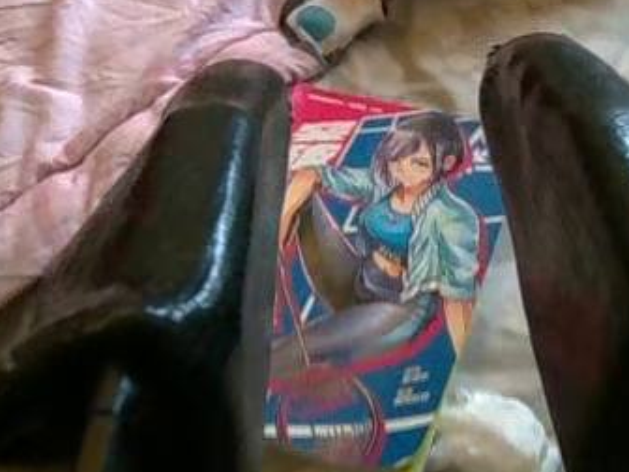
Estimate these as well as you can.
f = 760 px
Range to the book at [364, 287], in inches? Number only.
14.0
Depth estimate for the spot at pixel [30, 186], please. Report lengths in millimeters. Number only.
393
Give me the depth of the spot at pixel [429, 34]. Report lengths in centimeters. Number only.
48.9
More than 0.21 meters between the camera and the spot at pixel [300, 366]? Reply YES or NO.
YES
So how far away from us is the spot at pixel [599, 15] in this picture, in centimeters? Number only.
49.7
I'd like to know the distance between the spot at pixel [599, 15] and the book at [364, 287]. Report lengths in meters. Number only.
0.284
